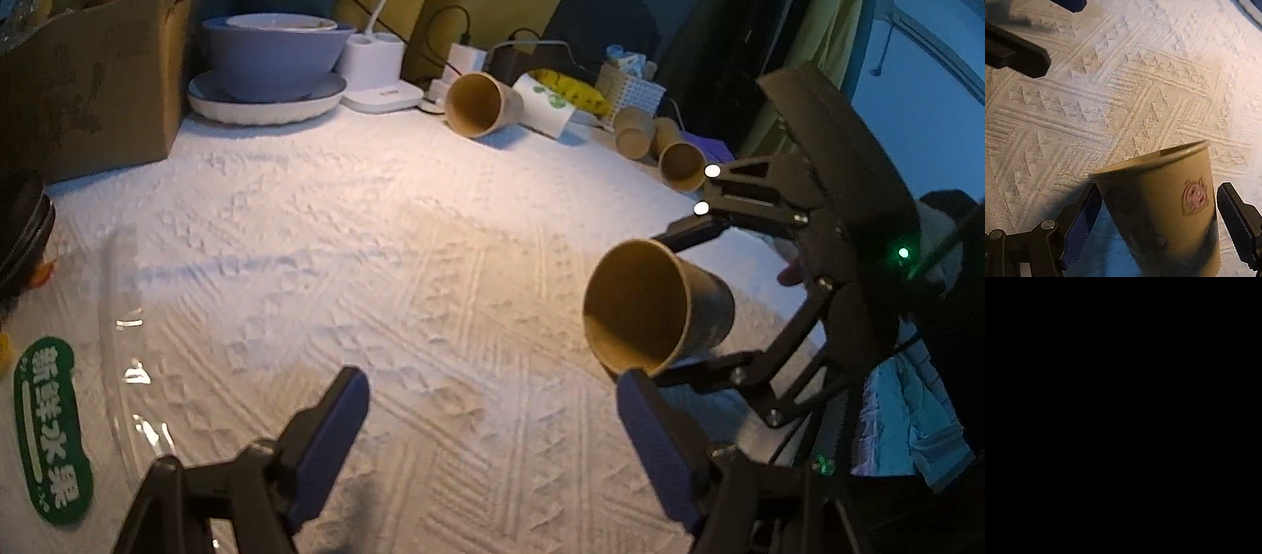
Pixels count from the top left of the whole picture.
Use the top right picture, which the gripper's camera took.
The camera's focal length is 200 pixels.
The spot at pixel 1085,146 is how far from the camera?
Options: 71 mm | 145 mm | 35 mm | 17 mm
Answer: 145 mm
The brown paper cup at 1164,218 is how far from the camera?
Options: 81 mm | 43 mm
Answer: 81 mm
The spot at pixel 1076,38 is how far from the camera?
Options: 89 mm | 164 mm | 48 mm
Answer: 164 mm
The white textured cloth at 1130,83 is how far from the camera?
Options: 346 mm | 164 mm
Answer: 164 mm
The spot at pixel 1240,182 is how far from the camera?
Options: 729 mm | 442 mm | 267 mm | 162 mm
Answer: 162 mm
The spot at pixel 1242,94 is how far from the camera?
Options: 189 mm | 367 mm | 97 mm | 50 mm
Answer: 189 mm
